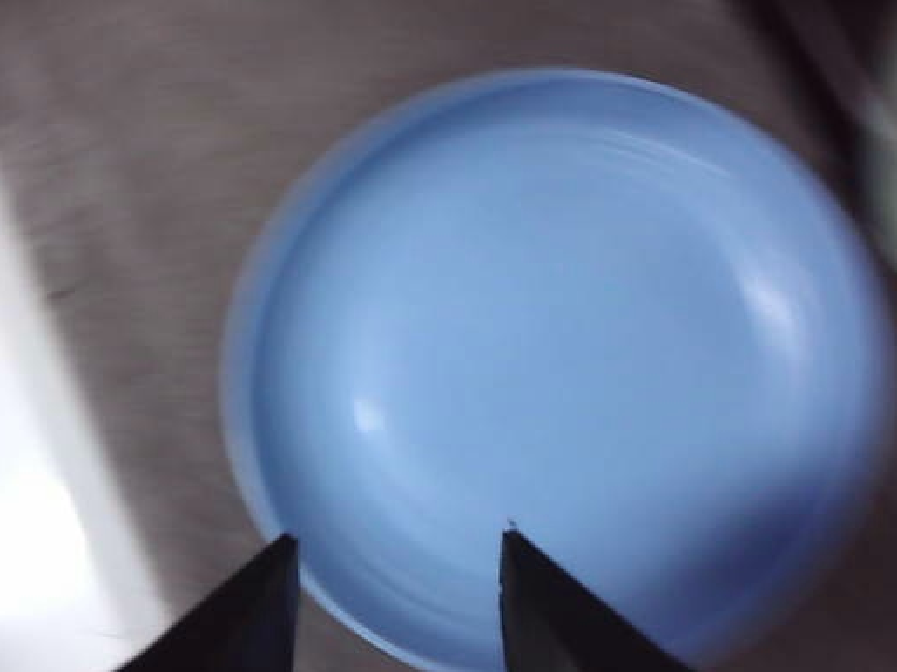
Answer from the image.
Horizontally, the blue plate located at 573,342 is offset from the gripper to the right.
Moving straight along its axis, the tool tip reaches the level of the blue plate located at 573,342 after 0.144m.
